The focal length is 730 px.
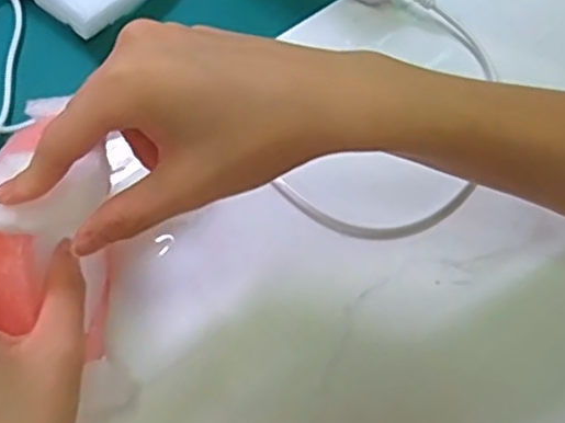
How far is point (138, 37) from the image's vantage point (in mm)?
246

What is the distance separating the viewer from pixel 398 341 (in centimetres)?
35.7

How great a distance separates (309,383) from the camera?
35.1cm

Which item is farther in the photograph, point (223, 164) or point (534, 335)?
point (534, 335)

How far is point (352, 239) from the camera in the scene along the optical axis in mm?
374

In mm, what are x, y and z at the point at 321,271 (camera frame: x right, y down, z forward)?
(20, 29, 370)

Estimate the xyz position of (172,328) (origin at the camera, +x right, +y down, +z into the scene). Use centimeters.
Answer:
(-5.2, 5.5, 36.3)

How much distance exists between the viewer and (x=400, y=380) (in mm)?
352

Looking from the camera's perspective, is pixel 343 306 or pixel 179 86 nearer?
pixel 179 86

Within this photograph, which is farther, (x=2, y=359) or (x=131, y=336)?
(x=131, y=336)

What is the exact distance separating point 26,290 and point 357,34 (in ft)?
0.792

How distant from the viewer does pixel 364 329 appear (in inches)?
14.16

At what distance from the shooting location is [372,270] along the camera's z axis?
1.209 ft

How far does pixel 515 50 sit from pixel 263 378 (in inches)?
9.07

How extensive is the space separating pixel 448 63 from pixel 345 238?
12.9cm

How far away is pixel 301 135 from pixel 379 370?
150 millimetres

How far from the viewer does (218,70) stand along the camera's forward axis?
0.793 feet

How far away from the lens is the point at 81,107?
0.798ft

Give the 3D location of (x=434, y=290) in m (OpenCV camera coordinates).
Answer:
(0.075, 0.038, 0.362)

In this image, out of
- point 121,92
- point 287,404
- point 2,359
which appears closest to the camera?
point 121,92

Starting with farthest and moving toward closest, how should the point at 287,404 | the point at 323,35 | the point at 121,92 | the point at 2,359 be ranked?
the point at 323,35, the point at 287,404, the point at 2,359, the point at 121,92

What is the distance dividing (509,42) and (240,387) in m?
0.244

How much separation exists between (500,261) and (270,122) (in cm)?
17.4
